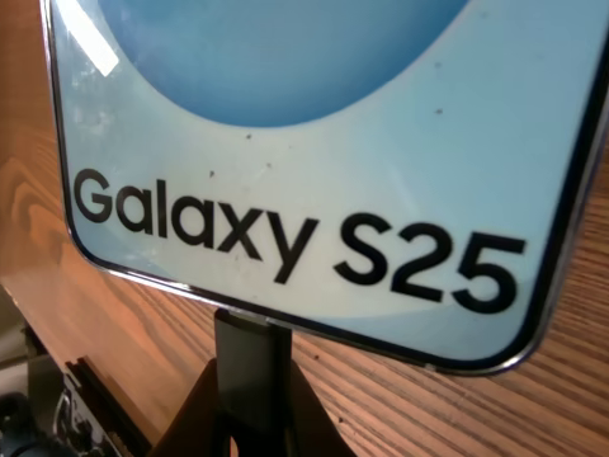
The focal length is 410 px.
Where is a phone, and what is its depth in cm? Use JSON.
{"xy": [331, 151], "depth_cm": 4.6}
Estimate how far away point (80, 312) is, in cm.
44.3
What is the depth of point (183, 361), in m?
0.298
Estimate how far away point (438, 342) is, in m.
0.046
